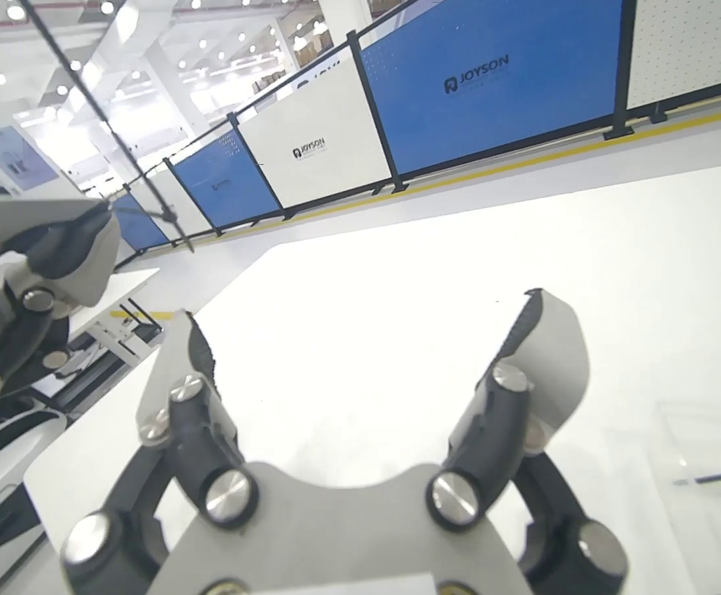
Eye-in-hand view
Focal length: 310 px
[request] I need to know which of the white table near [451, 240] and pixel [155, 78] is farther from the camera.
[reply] pixel [155, 78]
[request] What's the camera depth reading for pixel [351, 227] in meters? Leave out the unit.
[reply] 2.26
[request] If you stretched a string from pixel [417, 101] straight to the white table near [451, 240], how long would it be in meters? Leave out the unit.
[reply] 2.14
